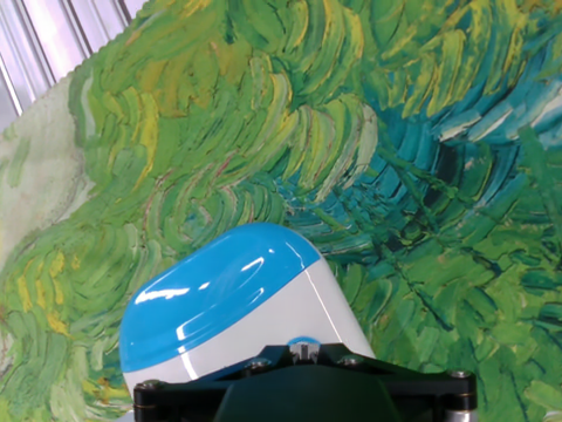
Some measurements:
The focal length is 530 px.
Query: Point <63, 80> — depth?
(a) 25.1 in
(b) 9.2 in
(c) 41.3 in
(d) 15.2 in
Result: (d) 15.2 in
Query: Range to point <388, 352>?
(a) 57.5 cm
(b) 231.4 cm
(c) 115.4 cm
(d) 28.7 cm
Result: (d) 28.7 cm
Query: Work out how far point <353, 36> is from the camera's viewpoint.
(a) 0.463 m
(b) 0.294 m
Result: (b) 0.294 m
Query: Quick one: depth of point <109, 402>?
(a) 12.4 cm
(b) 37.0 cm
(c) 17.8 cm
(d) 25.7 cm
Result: (b) 37.0 cm
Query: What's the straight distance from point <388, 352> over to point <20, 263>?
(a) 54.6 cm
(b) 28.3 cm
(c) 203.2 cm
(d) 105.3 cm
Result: (b) 28.3 cm
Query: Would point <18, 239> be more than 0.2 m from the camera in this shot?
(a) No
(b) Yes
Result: (b) Yes
